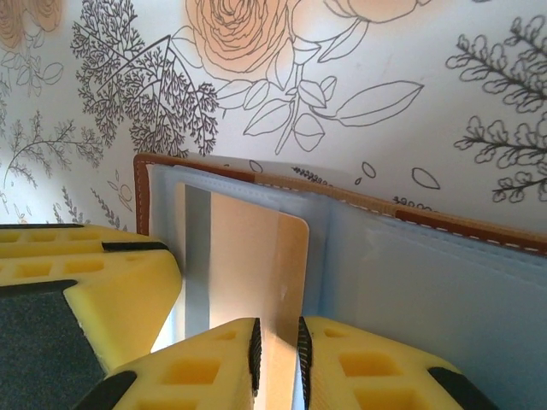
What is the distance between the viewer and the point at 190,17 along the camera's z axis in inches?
3.99

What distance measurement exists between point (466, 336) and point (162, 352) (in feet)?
0.196

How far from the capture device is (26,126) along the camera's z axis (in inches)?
7.11

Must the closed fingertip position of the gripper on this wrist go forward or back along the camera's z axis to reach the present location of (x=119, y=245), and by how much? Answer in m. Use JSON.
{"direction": "forward", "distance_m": 0.021}

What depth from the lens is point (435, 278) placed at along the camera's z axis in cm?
6.2

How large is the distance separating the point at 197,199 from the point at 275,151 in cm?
2.9

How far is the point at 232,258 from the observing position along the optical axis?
97 mm

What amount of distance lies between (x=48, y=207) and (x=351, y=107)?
0.616 ft

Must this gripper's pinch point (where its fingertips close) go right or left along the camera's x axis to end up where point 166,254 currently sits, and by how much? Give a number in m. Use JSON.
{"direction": "left", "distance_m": 0.038}

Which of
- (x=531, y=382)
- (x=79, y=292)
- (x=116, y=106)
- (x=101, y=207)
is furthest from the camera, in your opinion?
(x=101, y=207)

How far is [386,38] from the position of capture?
0.240 ft

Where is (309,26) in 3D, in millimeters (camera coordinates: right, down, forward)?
(8, -44, 82)

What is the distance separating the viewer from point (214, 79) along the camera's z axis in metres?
0.102

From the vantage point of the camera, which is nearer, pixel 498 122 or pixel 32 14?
pixel 498 122

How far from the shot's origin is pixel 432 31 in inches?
2.67

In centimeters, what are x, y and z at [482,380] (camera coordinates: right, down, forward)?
(3.9, 3.3, 6.2)

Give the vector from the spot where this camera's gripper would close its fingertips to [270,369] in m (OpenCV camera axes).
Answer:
(-0.003, 0.014, 0.007)

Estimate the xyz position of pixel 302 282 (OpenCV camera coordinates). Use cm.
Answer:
(0.6, 1.9, 8.3)

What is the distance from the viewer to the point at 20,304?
0.241ft

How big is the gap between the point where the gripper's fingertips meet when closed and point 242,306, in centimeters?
1.4

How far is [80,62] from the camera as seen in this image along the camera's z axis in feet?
0.454

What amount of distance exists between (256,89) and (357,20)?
0.105 ft

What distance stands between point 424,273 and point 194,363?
50 mm

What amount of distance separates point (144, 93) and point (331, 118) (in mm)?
75

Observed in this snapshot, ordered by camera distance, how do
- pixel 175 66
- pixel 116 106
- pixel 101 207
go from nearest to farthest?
pixel 175 66 → pixel 116 106 → pixel 101 207

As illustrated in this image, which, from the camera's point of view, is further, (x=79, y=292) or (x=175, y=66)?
(x=175, y=66)

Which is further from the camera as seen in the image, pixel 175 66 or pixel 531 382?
pixel 175 66
